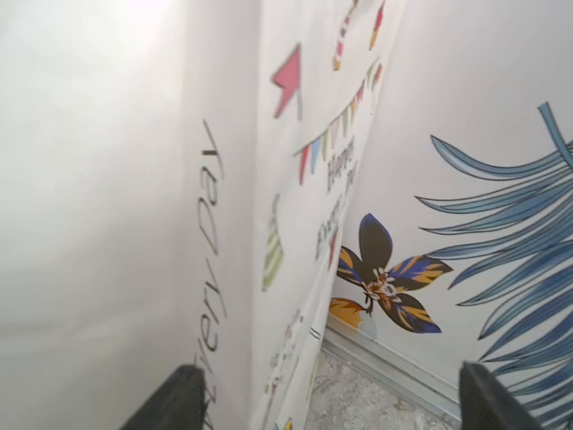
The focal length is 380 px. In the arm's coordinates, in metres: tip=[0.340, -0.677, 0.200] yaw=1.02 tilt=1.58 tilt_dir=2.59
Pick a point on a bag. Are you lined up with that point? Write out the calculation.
Bag: pixel (141, 95)
Where the gripper would land, going straight down: below the image
Gap right in the image ≈ -0.067 m
Gap up in the image ≈ 0.047 m
Image right, in the arm's axes = (cos(yaw), sin(yaw)) = (cos(1.02), sin(1.02)) = (0.523, 0.852)
Image up, in the arm's axes = (-sin(yaw), cos(yaw)) = (-0.852, 0.523)
Move = gap right * image right + gap up * image up = -0.067 * (0.523, 0.852) + 0.047 * (-0.852, 0.523) = (-0.075, -0.033) m
New position = tip + move = (0.340, -0.677) + (-0.075, -0.033) = (0.265, -0.710) m
Distance to move = sqrt((-0.075)^2 + (-0.033)^2) = 0.082 m
Lined up (within 0.02 m)? 0.082 >= 0.02, so no
